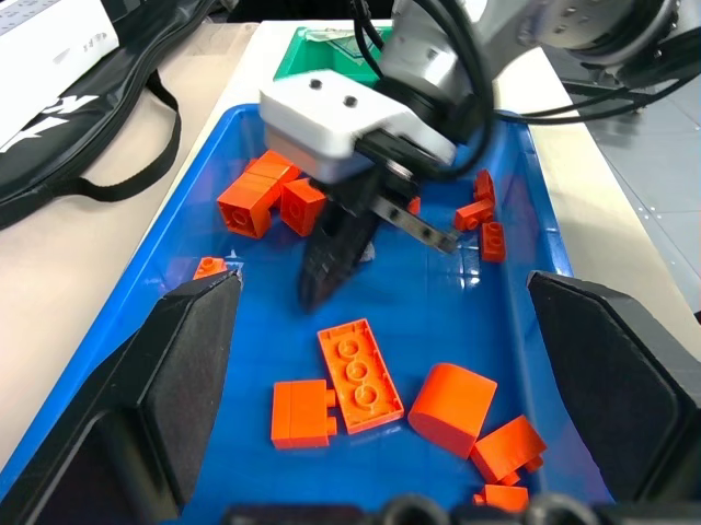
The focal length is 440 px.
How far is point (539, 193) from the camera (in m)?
0.253
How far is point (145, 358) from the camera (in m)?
0.066
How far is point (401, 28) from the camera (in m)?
0.203
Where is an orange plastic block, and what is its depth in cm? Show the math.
Location: (368, 398)
Edges: (345, 324), (377, 425)
Apparent span = sqrt((377 - 345)^2 + (425 - 324)^2) = 106 px
Actual span: about 5.7 cm
Depth = focal length * actual span / apparent span = 440 * 5.7 / 106 = 23.7 cm
